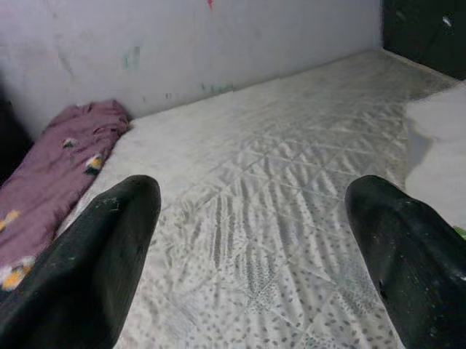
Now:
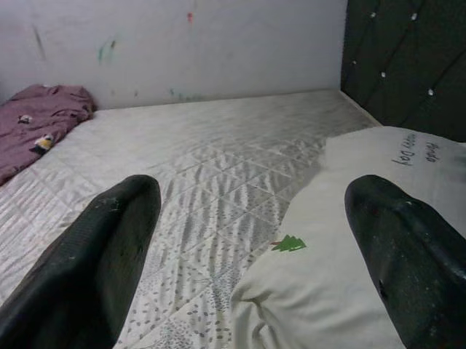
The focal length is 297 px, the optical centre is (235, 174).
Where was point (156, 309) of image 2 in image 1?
[287, 323]
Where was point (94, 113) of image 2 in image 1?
[130, 124]
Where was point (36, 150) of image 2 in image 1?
[90, 171]
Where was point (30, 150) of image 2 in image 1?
[84, 172]
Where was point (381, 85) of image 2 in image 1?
[442, 33]
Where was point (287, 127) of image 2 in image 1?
[341, 100]
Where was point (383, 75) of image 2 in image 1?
[445, 21]
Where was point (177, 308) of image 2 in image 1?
[309, 319]
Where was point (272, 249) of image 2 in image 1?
hidden
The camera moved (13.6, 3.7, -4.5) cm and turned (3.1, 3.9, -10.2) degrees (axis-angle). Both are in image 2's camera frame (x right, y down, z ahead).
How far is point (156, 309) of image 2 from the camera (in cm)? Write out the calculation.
In image 1: (287, 323)
Lens distortion: small
With the camera's turn undone = (287, 323) rotated by (-3.1, -3.9, 10.2) degrees = (239, 348)
Disparity in x = 239 - 156 = 83 px
Pixels from centre = 239 - 235 = 4 px
Depth = (focal length * move right - pixels from centre * move ahead) / disparity = (297 * 13.6 - 4 * (-4.5)) / 83 = (4039.2 - (-18)) / 83 = 4057.2 / 83 = 48.9 cm
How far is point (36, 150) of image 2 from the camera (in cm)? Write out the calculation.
In image 1: (90, 171)
Lens distortion: small
With the camera's turn undone = (90, 171) rotated by (-3.1, -3.9, 10.2) degrees = (66, 159)
Disparity in x = 66 - 36 = 30 px
Pixels from centre = 66 - 235 = -169 px
Depth = (focal length * move right - pixels from centre * move ahead) / disparity = (297 * 13.6 - (-169) * (-4.5)) / 30 = (4039.2 - 760.5) / 30 = 3278.7 / 30 = 109.3 cm
